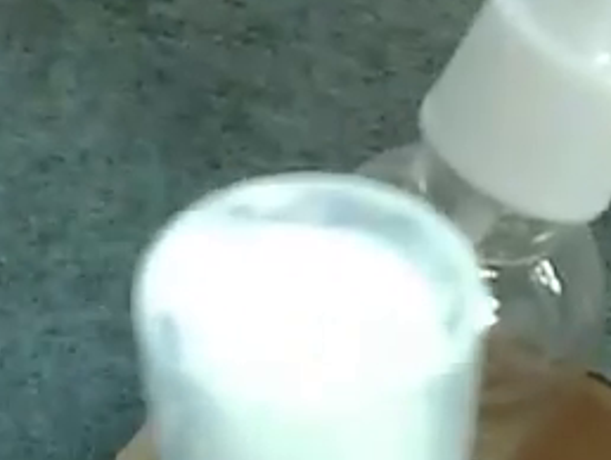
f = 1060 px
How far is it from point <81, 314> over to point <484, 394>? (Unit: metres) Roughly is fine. Estimated: 0.11 m.
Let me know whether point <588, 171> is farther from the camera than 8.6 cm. Yes.
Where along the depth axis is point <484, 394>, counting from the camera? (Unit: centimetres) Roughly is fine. About 14 cm from the camera.
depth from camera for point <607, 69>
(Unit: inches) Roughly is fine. Approximately 4 in.
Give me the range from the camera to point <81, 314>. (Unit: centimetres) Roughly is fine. The depth is 22 cm.
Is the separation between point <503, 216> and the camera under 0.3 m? Yes.
